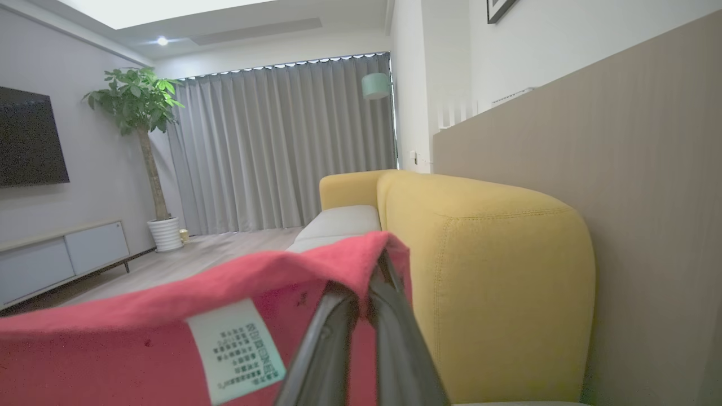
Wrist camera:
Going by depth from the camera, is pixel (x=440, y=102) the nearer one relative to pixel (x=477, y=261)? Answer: No
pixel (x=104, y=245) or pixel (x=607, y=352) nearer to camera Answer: Pixel (x=607, y=352)
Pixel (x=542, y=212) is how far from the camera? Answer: 46.2 cm
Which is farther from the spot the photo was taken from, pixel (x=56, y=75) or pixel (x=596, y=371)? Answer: Pixel (x=56, y=75)
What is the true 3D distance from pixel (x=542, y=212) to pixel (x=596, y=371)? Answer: 33.0 cm
